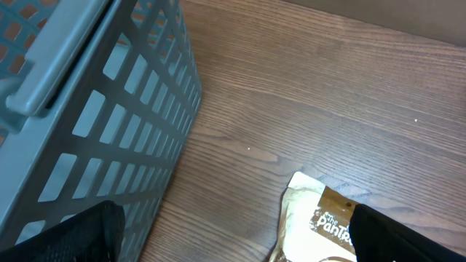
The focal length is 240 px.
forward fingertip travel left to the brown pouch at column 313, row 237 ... 130 mm.
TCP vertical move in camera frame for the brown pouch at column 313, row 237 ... Down.
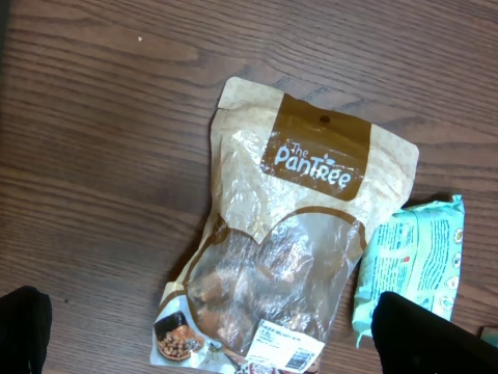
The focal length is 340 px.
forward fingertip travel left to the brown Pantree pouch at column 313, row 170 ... 146 mm.
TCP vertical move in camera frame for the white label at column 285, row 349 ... Down.
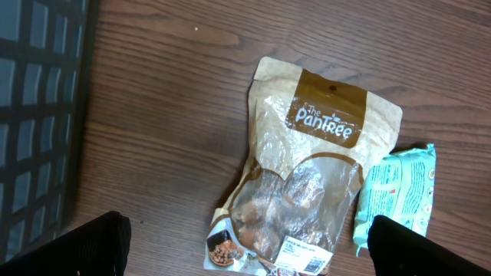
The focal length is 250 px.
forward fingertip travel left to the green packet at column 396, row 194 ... 135 mm.
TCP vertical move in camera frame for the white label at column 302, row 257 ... Down.
